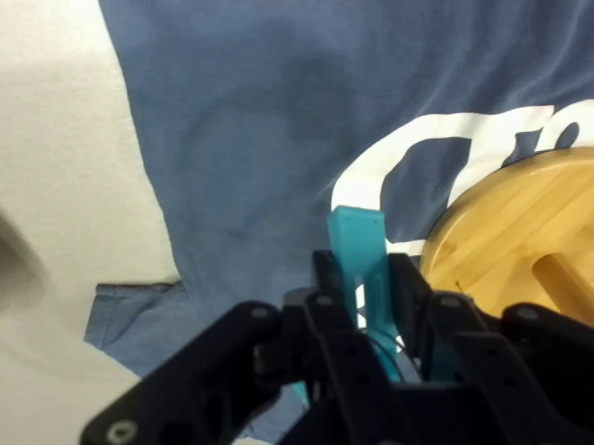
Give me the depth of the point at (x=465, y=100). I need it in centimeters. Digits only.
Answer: 25.5
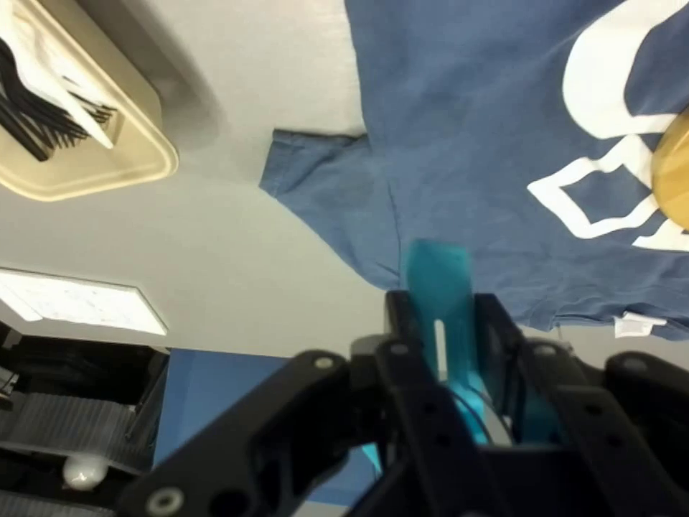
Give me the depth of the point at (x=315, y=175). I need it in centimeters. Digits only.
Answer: 36.3
